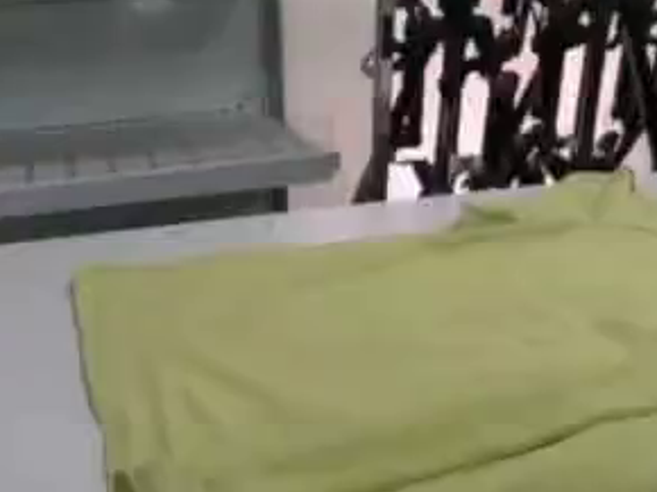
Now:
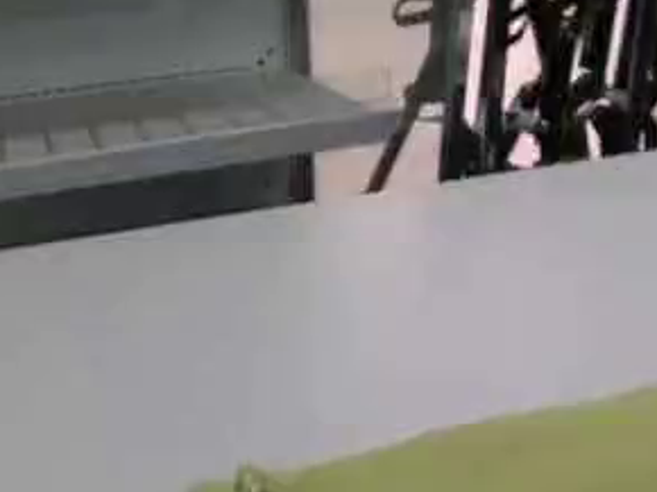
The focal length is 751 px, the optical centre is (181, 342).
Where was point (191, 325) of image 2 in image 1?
[11, 301]
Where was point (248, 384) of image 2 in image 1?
[26, 339]
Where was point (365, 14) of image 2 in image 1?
[339, 66]
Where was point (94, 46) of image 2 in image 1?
[86, 90]
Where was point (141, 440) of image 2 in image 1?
out of view
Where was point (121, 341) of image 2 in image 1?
out of view
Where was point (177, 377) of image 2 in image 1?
out of view
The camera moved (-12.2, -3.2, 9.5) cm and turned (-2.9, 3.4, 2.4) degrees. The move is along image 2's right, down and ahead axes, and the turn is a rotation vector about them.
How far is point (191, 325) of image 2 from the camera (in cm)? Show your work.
Match in image 1: (11, 301)
Lens distortion: small
Corrected for the turn = (11, 301) rotated by (2.9, -3.4, -2.4) degrees = (-40, 270)
Disparity in x = -40 - 191 = -231 px
Pixels from centre = -40 - 181 = -221 px
Depth = (focal length * move right - pixels from centre * move ahead) / disparity = (751 * (-12.2) - (-221) * 9.5) / (-231) = (-9162.2 - (-2099.5)) / (-231) = -7062.7 / (-231) = 30.6 cm
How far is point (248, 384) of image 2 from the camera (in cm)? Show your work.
Match in image 1: (26, 339)
Lens distortion: small
Corrected for the turn = (26, 339) rotated by (2.9, -3.4, -2.4) degrees = (-22, 308)
Disparity in x = -22 - 248 = -270 px
Pixels from centre = -22 - 181 = -203 px
Depth = (focal length * move right - pixels from centre * move ahead) / disparity = (751 * (-12.2) - (-203) * 9.5) / (-270) = (-9162.2 - (-1928.5)) / (-270) = -7233.7 / (-270) = 26.8 cm
